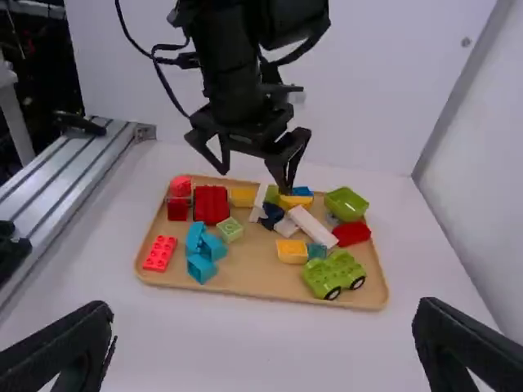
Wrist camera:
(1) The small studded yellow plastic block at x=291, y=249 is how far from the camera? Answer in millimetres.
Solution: 508 millimetres
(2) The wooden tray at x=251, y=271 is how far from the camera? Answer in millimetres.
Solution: 490 millimetres
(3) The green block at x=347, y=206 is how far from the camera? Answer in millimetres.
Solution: 590 millimetres
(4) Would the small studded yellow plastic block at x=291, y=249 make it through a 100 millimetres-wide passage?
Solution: yes
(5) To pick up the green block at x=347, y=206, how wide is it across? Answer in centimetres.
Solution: 7.5 centimetres
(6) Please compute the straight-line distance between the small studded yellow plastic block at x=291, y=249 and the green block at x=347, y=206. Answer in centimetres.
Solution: 15.3 centimetres
